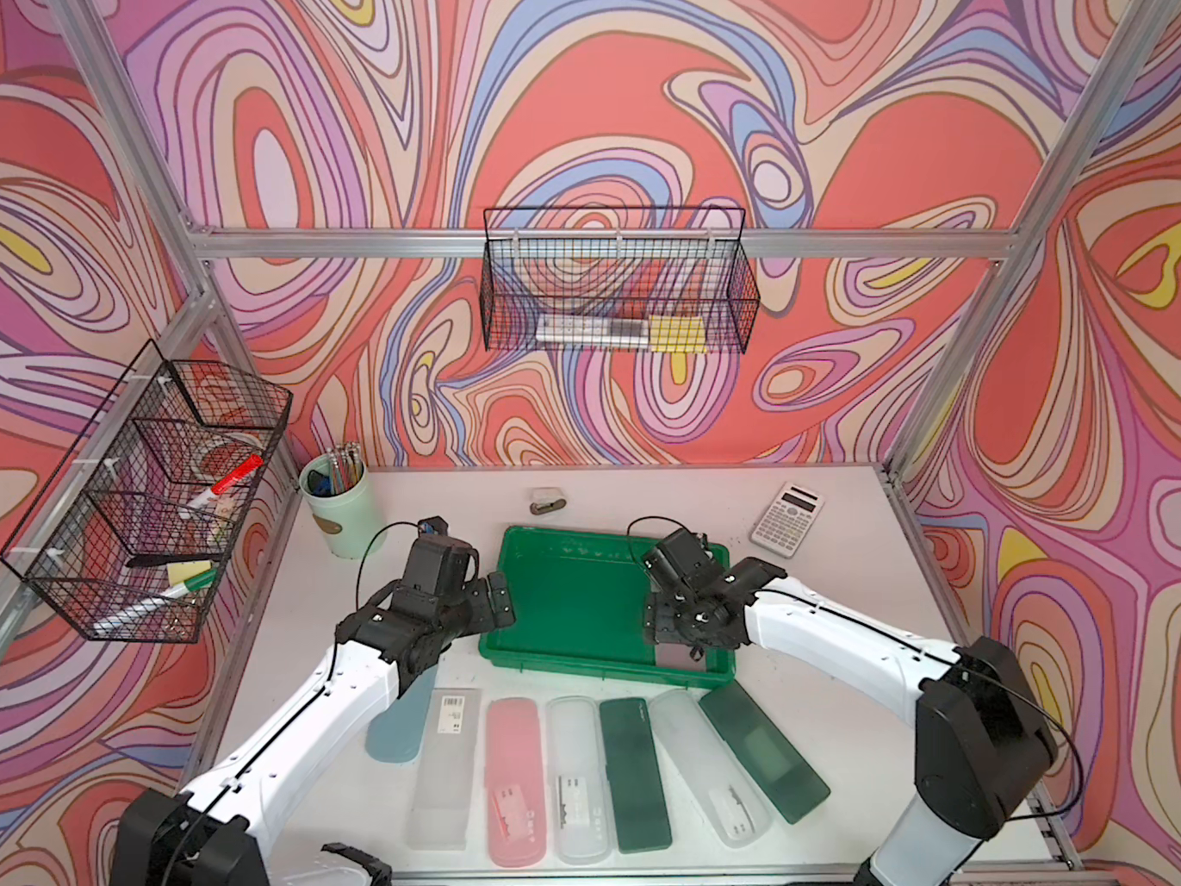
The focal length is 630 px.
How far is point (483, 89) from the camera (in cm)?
79.4
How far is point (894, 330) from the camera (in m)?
1.054
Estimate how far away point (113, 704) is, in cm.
78.6
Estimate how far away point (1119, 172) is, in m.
0.769
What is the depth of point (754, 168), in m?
0.867
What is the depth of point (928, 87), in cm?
78.5
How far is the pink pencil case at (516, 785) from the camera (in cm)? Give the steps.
Endpoints: (516, 699), (516, 871)
Real span ~ 22.2 cm
Span in pixels = 871 - 699 = 172 px
Depth = focal length * real span / span in pixels = 630 * 22.2 / 172 = 81.3 cm
